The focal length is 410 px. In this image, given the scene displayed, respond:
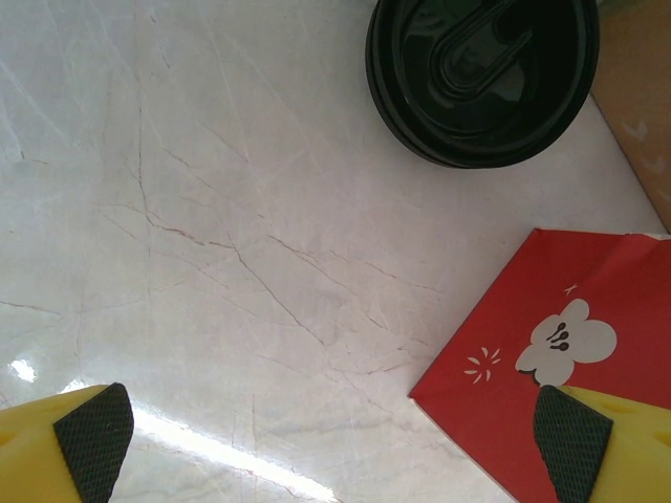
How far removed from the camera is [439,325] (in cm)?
20.2

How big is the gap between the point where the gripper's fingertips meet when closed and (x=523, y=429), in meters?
0.09

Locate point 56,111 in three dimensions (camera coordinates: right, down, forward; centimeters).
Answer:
(-10.0, -5.2, 14.9)

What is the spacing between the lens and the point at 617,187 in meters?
0.22

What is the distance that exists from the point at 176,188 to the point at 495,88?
5.48 inches

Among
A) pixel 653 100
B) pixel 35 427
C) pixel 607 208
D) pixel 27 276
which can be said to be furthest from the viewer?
pixel 607 208

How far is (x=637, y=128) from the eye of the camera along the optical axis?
20.0 cm

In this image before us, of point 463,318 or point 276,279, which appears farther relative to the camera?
point 463,318

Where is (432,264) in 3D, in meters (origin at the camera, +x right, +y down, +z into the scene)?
(0.049, 0.006, 0.197)

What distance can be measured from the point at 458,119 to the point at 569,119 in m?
0.04

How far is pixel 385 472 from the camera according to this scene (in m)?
0.20

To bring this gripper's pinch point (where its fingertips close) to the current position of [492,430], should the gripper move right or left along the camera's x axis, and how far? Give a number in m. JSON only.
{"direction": "right", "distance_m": 0.062}

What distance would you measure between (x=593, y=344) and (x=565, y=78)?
107 mm

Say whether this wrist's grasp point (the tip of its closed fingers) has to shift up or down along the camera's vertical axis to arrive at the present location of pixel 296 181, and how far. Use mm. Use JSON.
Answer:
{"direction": "up", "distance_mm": 65}

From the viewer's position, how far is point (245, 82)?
0.539 ft

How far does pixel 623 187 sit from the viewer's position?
0.22 m

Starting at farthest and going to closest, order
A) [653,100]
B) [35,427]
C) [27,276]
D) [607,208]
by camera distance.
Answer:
[607,208] > [653,100] > [27,276] > [35,427]

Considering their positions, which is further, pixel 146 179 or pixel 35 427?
pixel 146 179

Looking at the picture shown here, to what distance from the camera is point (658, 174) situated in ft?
0.69

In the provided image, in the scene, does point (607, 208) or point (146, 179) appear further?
point (607, 208)

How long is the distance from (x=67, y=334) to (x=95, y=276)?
0.03 m

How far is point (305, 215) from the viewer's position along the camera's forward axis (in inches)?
6.99

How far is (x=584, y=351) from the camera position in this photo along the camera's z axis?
0.472 feet

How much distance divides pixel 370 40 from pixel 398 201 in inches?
2.68

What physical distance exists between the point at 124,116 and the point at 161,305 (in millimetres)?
75

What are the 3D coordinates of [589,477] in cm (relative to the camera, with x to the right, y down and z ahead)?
(4.8, 4.2, 7.6)

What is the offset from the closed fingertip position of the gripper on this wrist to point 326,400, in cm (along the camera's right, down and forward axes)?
(-0.2, 3.4, 9.9)
